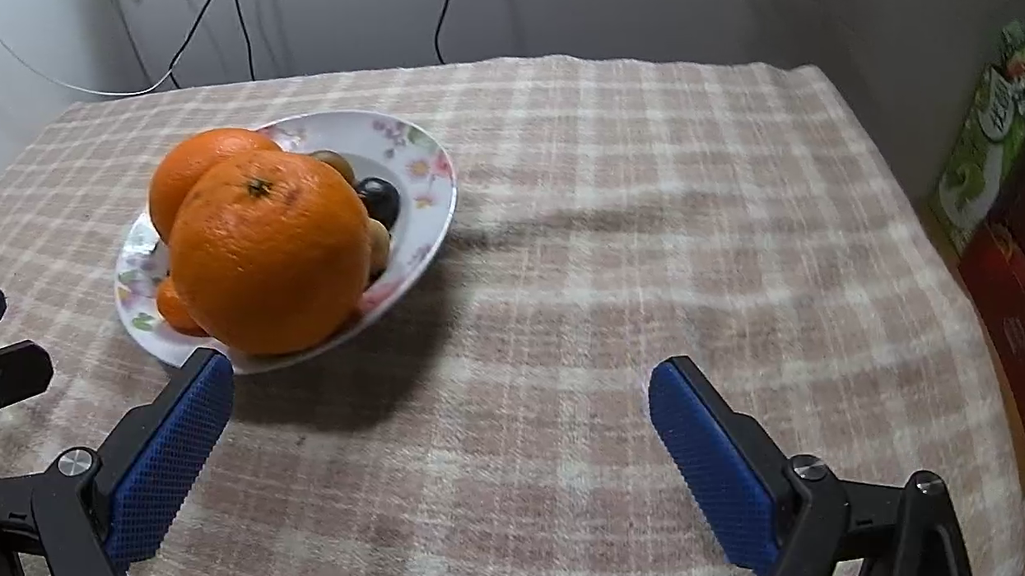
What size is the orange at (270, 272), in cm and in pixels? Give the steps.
True size ≈ 6.9 cm
Opposite edges: (270, 151), (270, 354)
Size in the image = 354 - 151 = 203 px
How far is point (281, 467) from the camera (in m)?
0.169
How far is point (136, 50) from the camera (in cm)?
62.8
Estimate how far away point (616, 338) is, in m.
0.190
